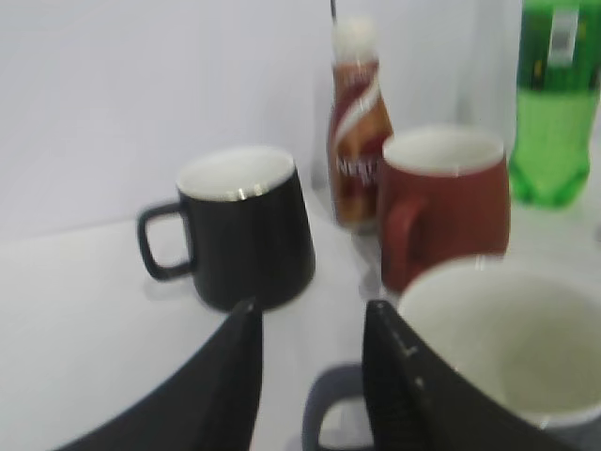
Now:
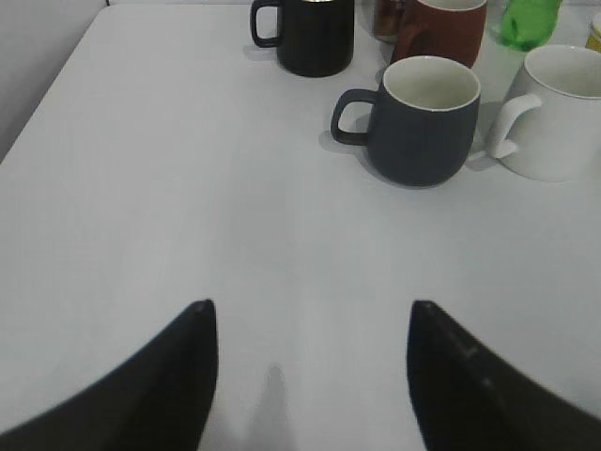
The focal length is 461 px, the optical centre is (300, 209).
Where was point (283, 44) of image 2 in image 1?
[200, 271]
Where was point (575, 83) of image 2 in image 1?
out of view
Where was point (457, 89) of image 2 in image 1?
[562, 323]
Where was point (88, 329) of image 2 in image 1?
out of view
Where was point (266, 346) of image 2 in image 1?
out of view
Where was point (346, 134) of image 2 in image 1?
out of view
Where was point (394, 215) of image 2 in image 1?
out of view
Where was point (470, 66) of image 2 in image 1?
[502, 252]
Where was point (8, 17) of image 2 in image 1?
out of view
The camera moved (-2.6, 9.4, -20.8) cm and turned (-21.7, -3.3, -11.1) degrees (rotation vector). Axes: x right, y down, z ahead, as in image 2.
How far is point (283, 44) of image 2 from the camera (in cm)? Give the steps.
In image 1: (200, 271)
Lens distortion: small
With the camera's turn undone = (200, 271) rotated by (21.7, 3.3, 11.1) degrees = (232, 77)
Parallax in x = 232 − 283 = -51 px
Pixels from centre = 232 − 300 = -68 px
Depth = (focal length × move right − pixels from centre × move ahead) / parallax = (461 × (-2.6) − (-68) × (-20.8)) / (-51) = (-1198.6 − 1414.4) / (-51) = -2613 / (-51) = 51.2 cm
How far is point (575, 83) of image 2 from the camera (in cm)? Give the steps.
In image 1: out of view, so can't triangulate
Estimated depth ≈ 41.4 cm
